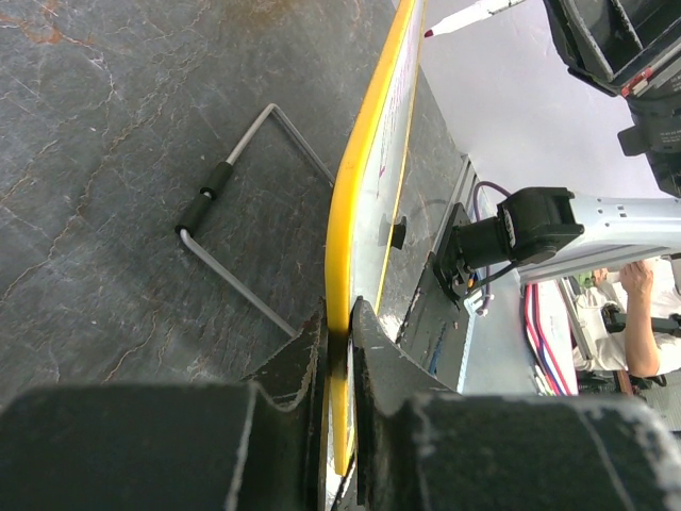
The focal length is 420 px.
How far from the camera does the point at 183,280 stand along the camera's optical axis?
0.709 feet

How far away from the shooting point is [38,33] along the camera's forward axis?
7.41 inches

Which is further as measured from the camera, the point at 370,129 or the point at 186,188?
the point at 186,188

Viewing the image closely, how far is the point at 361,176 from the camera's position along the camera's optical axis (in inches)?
3.82

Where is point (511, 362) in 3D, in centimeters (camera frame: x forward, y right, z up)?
(67.9, 26.8, -17.3)

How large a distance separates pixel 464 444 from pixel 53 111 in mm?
222

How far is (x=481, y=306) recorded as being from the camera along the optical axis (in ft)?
1.99

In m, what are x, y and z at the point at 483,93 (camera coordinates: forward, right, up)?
(0.741, 0.244, 0.292)

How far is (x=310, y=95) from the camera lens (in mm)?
377

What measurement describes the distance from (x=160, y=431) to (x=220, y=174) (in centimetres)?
23.4

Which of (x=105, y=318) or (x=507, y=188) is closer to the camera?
(x=105, y=318)

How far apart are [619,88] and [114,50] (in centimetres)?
30.1

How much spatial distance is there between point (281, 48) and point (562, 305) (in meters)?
1.08

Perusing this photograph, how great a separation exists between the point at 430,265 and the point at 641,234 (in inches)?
10.49

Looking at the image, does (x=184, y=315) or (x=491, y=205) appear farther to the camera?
(x=491, y=205)

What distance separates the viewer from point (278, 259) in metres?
0.28

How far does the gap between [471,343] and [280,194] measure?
362 millimetres

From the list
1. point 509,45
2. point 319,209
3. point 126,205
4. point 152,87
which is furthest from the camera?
point 509,45

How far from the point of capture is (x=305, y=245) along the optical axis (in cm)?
31.1

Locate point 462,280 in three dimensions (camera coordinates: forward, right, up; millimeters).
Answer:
(549, 152, -32)

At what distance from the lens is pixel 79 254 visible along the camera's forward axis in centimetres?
17.7

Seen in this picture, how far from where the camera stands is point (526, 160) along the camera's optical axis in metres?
0.78

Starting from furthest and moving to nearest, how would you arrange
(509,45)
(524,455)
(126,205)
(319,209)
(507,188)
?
(507,188) > (509,45) > (319,209) > (126,205) > (524,455)
